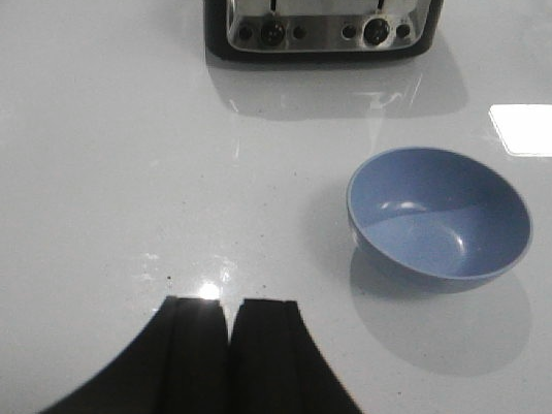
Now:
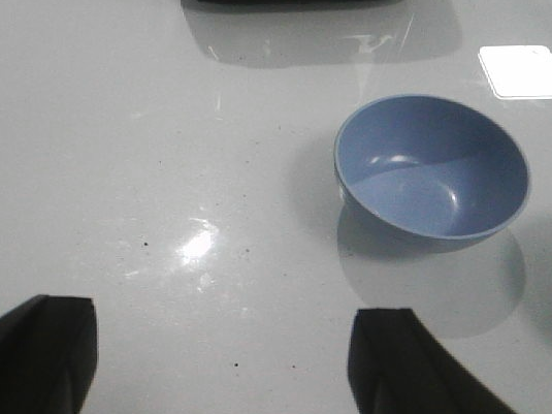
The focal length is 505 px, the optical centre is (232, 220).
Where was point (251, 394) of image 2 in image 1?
out of view
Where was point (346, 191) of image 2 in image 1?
[358, 233]
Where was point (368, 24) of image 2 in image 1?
[379, 82]
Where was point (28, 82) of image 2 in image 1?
[64, 128]
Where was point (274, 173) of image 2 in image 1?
[291, 216]
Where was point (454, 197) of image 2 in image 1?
[461, 242]
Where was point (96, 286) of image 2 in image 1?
[121, 315]
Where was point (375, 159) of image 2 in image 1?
[385, 205]
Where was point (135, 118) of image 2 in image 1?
[162, 162]
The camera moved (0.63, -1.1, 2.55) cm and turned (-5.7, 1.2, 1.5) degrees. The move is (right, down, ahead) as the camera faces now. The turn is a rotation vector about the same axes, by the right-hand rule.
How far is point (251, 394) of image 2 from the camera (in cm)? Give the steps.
Same point in image 1: out of view, so can't triangulate
Estimated depth ≈ 32.4 cm
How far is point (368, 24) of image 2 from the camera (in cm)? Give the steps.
Same point in image 1: (379, 82)
Lens distortion: small
Without the rotation = (379, 82) rotated by (5.7, -1.2, -1.5) degrees = (368, 23)
Parallax in y = 23 - 24 = -1 px, too small to triangulate
Estimated depth ≈ 54.2 cm
